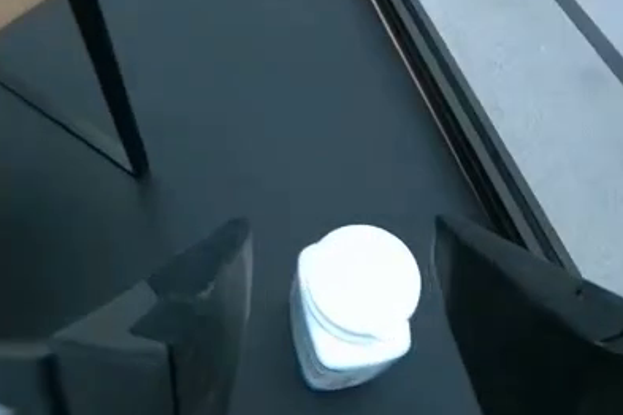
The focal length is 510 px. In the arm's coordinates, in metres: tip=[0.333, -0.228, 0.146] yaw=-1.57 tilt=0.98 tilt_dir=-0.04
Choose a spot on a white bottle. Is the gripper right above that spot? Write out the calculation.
White bottle: pixel (357, 303)
Spot straight below the gripper: (305, 343)
Gap right in the picture: about 0.016 m
Gap up in the picture: about 0.007 m
Picture right, in the arm's axes = (cos(yaw), sin(yaw)) = (cos(-1.57), sin(-1.57)) = (0.001, -1.000)
Picture up, in the arm's axes = (-sin(yaw), cos(yaw)) = (1.000, 0.001)
Move = gap right * picture right + gap up * picture up = 0.016 * (0.001, -1.000) + 0.007 * (1.000, 0.001) = (0.007, -0.016) m
New position = tip + move = (0.333, -0.228) + (0.007, -0.016) = (0.340, -0.244) m
Distance to move = sqrt(0.007^2 + (-0.016)^2) = 0.017 m
Lined up (within 0.02 m)? 0.017 < 0.02, so yes
